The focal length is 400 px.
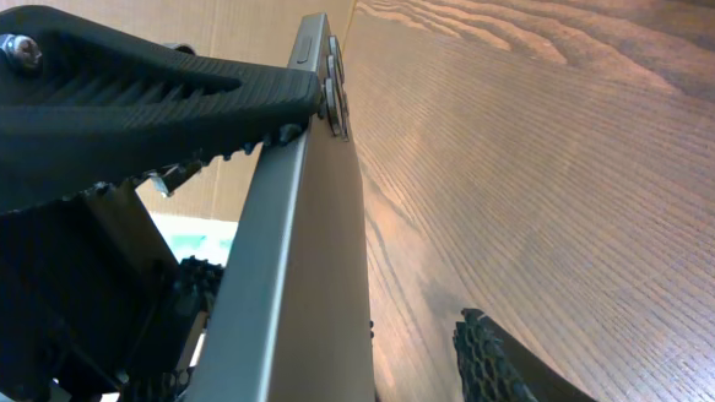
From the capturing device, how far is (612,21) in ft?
0.744

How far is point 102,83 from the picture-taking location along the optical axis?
8.3 centimetres

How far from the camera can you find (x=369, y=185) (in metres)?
0.521

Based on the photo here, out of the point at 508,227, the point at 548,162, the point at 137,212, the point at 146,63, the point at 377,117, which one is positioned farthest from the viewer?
the point at 377,117

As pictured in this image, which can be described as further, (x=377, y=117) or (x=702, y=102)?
(x=377, y=117)

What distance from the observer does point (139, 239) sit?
0.132 metres

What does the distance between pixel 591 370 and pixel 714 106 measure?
0.141 m

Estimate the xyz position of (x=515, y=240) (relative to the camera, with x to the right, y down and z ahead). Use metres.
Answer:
(0.109, 0.027, 0.274)

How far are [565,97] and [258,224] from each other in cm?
24.5

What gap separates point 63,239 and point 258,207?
0.072 m

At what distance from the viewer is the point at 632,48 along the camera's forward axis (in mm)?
215

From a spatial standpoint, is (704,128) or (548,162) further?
(548,162)

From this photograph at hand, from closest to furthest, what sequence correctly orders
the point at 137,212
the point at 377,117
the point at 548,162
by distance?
the point at 137,212, the point at 548,162, the point at 377,117

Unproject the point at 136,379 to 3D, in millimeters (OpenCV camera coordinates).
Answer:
(-65, 52, 115)

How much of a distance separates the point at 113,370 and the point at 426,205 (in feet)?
1.011

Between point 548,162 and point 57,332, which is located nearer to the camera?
point 57,332

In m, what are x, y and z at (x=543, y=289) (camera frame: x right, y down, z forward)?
(0.116, 0.055, 0.248)

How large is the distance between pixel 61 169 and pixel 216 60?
3.6cm

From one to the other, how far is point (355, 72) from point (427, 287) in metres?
0.393

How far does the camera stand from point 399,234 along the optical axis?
0.430 meters

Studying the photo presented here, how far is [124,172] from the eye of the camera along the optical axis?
0.208 feet

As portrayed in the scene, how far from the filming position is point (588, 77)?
0.237m

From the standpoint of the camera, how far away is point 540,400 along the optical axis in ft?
0.197
